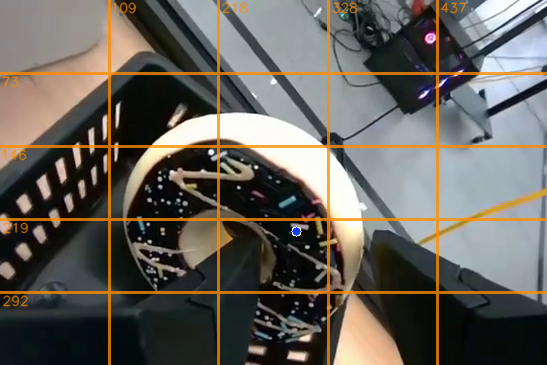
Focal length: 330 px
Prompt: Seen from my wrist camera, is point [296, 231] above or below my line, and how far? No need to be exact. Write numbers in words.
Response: up nine millimetres

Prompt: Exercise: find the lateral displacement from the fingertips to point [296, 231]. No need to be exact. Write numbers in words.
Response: left seven millimetres

